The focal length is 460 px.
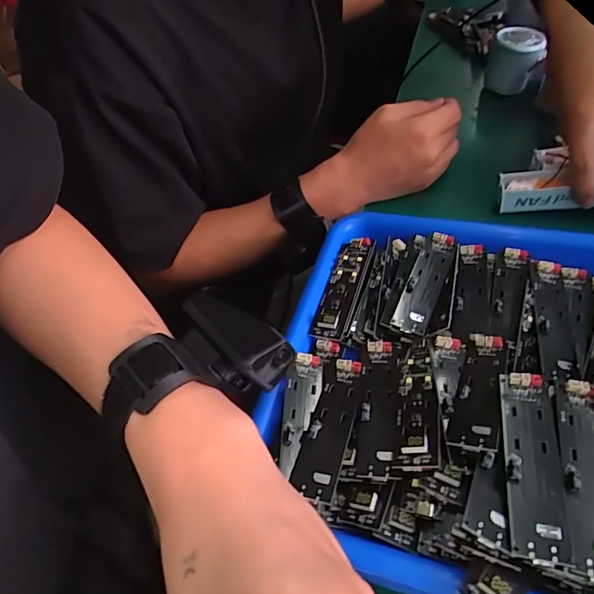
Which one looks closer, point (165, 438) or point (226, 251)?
point (165, 438)

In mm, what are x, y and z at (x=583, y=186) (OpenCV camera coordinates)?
(245, -95, 397)

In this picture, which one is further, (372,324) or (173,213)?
(173,213)

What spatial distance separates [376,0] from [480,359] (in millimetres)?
799

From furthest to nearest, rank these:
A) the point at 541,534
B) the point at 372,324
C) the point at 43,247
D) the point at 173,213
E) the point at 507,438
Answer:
the point at 173,213, the point at 372,324, the point at 43,247, the point at 507,438, the point at 541,534

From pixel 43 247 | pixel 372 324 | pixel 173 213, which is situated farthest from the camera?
pixel 173 213

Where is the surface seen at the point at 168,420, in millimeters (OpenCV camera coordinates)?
(-57, 55, 208)

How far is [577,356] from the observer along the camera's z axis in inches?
11.59

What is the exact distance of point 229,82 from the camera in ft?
1.490

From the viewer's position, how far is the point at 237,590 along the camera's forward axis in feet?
0.519

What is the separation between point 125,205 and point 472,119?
16.86 inches

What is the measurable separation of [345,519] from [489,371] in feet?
0.393

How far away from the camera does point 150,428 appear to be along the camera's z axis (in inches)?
8.25

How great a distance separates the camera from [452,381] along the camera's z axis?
27.4 cm

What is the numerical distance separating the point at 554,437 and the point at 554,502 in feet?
0.106

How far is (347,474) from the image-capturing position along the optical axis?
251 mm

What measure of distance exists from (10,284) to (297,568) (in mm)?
211

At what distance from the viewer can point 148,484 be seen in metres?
0.206

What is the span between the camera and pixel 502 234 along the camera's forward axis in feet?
1.128

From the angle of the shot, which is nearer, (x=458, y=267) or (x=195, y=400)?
(x=195, y=400)

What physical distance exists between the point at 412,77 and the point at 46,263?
0.585 metres

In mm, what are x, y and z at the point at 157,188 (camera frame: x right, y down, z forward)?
(-132, -102, 439)

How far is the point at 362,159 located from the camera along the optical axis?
0.437 meters
